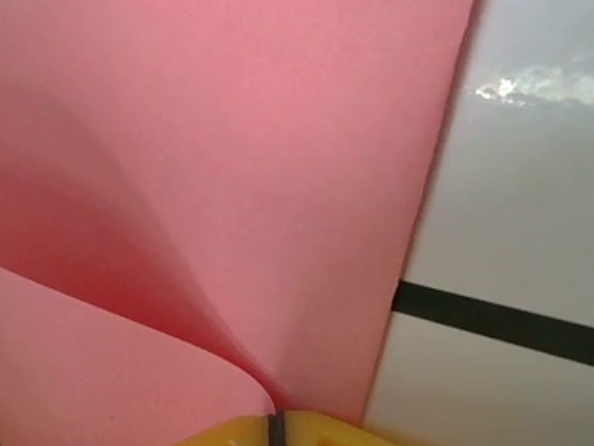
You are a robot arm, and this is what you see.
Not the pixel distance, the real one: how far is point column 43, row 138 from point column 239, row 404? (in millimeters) 58 millimetres
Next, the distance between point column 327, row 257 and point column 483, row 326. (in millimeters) 20 millimetres
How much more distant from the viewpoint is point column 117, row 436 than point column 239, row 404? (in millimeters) 22 millimetres
